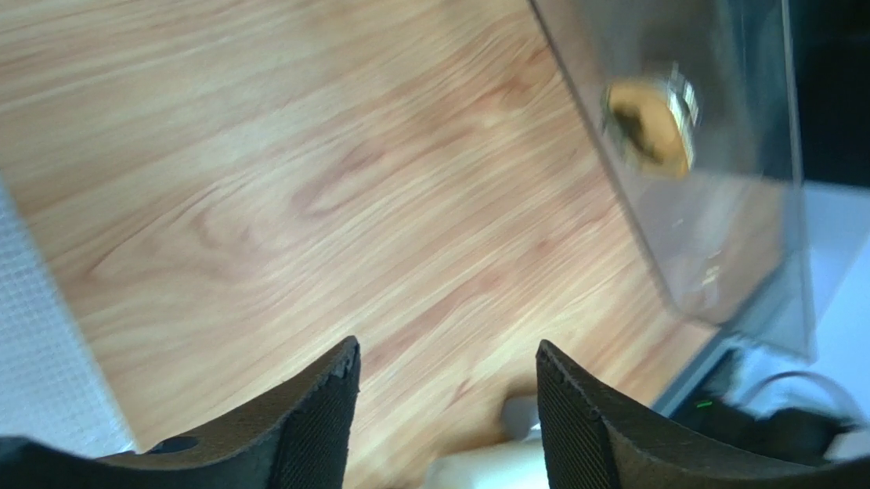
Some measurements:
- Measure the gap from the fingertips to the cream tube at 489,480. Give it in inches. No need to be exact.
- 8 inches
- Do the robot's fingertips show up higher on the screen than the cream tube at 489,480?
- yes
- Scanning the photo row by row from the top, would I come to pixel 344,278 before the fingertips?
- yes
